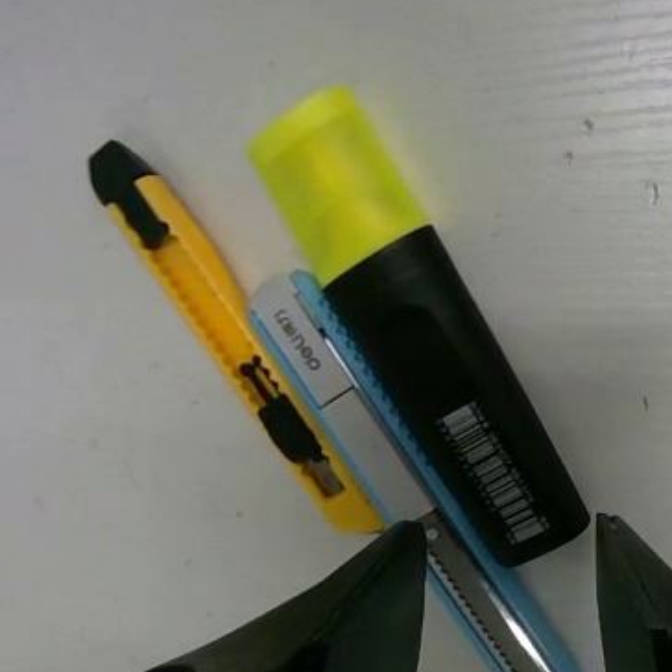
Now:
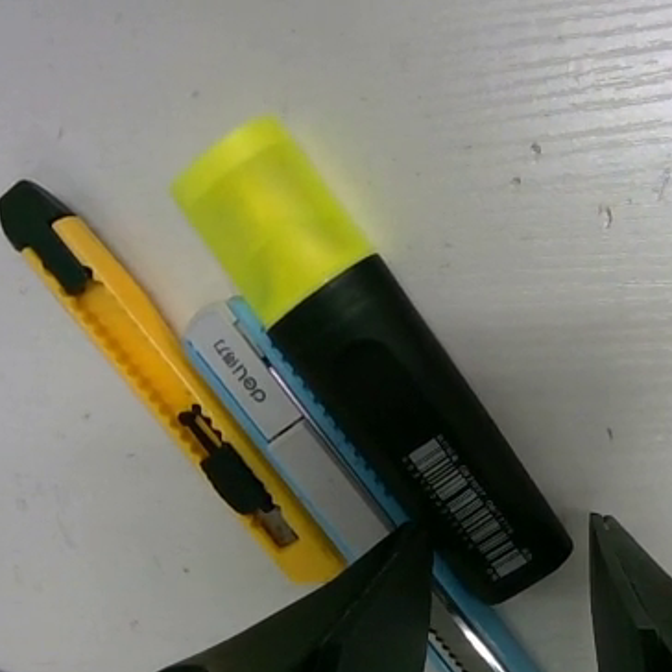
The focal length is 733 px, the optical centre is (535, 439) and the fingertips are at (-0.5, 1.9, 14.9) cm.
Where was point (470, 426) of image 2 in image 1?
[502, 394]
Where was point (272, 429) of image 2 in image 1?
[324, 396]
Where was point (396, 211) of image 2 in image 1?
[451, 182]
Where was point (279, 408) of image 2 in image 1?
[331, 377]
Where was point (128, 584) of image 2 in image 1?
[185, 524]
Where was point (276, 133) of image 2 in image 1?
[344, 103]
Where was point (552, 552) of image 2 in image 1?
[569, 524]
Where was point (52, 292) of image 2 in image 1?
[132, 245]
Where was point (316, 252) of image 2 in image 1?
[374, 219]
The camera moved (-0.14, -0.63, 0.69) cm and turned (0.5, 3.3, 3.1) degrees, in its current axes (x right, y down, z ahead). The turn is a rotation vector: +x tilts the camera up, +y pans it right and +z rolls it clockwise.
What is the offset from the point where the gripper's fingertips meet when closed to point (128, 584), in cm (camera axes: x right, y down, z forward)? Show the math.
Match in image 1: (185, 524)
Lens distortion: small
With the camera's turn undone = (185, 524) rotated by (-0.5, -3.3, -3.1) degrees = (137, 554)
Shift in y = 554 − 584 = -30 px
Pixels from centre = 554 − 439 = 115 px
Depth = (focal length × move down − pixels from centre × move ahead) ÷ shift = (733 × (-0.63) − 115 × 0.69) ÷ (-30) = (-461.79 − 79.35) ÷ (-30) = -541.14 ÷ (-30) = 18.0 cm
Right of the camera = (x − centre x) × depth ÷ focal length = (128 − 535) × 18.0 ÷ 733 = -10.0 cm
Down from the camera = (y − centre y) × depth ÷ focal length = (584 − 439) × 18.0 ÷ 733 = 3.6 cm
From the fingertips = (right, down, depth) − fingertips = (-10.0, 3.6, 18.0) − (-0.5, 1.9, 14.9) = (-9.5, 1.7, 3.1) cm
If I closed now, would that point be between the fingertips? no
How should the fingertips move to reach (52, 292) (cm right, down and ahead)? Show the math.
Match in image 1: (132, 245)
Lens distortion: small
With the camera's turn undone = (132, 245) rotated by (-0.5, -3.3, -3.1) degrees = (66, 269)
Shift in y = 269 − 292 = -23 px
Pixels from centre = 269 − 439 = -170 px
Depth = (focal length × move down − pixels from centre × move ahead) ÷ shift = (733 × (-0.63) − (-170) × 0.69) ÷ (-23) = (-461.79 − (-117.3)) ÷ (-23) = -344.49 ÷ (-23) = 15.0 cm
Right of the camera = (x − centre x) × depth ÷ focal length = (52 − 535) × 15.0 ÷ 733 = -9.9 cm
Down from the camera = (y − centre y) × depth ÷ focal length = (292 − 439) × 15.0 ÷ 733 = -3.0 cm
From the fingertips = (right, down, depth) − fingertips = (-9.9, -3.0, 15.0) − (-0.5, 1.9, 14.9) = (-9.4, -4.9, 0.1) cm
If I closed now, would that point be between the fingertips? no
